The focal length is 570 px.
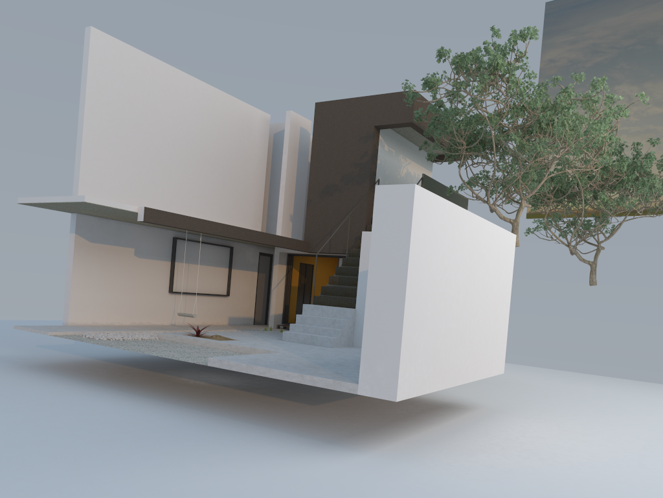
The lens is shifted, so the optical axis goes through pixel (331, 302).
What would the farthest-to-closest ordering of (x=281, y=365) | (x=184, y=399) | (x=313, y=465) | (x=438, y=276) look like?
(x=184, y=399) > (x=281, y=365) > (x=438, y=276) > (x=313, y=465)

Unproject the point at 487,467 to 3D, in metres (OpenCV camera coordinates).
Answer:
(1.71, 1.80, 6.26)

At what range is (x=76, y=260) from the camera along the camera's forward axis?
11166 mm

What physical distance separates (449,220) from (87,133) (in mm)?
7779

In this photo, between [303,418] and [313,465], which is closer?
[313,465]

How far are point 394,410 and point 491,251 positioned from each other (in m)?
2.87

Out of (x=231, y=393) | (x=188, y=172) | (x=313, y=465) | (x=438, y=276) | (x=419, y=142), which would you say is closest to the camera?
(x=313, y=465)

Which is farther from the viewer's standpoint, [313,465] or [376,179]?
[376,179]

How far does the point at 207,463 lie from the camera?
5.57m

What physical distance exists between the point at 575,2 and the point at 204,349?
21744 mm

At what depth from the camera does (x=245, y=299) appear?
1550cm

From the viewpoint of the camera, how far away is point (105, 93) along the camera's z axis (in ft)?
37.5

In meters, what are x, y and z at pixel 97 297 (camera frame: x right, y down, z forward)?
(-4.76, -0.12, 11.63)

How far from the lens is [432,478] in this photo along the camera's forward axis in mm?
5706

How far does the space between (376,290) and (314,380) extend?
133cm

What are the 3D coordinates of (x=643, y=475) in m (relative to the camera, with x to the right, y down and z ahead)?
(3.53, 1.95, 6.46)

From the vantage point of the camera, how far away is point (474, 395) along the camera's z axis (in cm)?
1113

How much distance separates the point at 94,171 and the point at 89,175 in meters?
0.14

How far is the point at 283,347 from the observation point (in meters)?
9.88

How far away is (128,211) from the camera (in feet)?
32.7

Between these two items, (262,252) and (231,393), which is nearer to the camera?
(231,393)

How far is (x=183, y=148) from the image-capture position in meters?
13.2

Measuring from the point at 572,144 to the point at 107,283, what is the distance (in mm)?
9488
